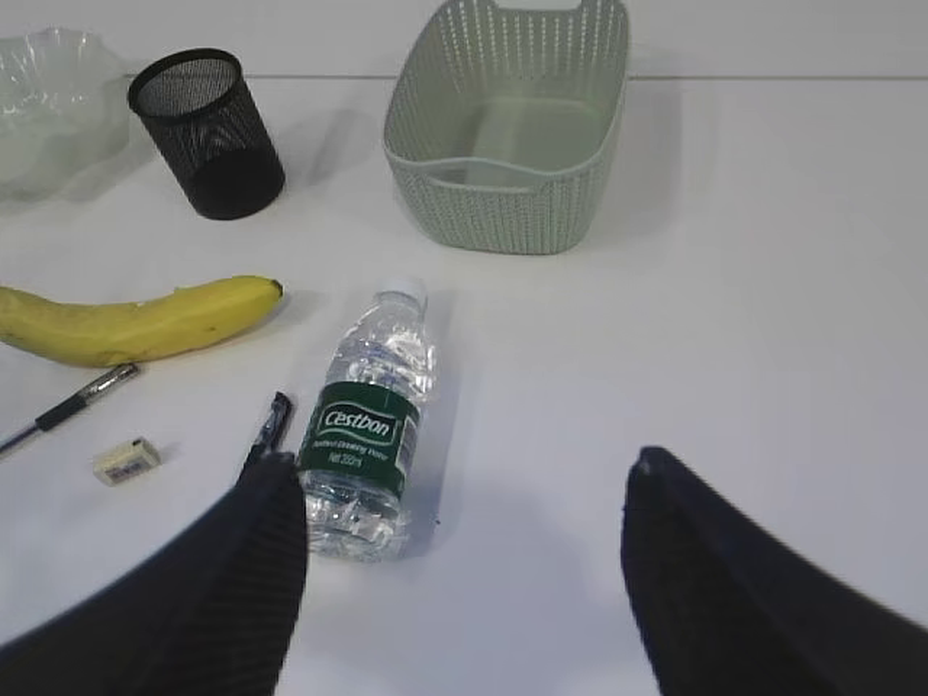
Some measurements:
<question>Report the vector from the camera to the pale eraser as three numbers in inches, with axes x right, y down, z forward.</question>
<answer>(-7.8, 3.2, 16.8)</answer>
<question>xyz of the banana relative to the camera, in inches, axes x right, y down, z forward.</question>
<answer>(-8.6, 0.3, 18.4)</answer>
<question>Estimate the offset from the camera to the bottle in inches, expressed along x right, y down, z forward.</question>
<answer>(-2.1, 2.3, 14.7)</answer>
